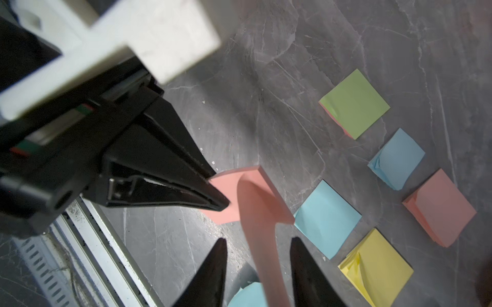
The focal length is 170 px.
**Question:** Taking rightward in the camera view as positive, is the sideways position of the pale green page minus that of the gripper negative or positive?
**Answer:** Positive

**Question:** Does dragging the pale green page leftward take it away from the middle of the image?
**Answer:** No

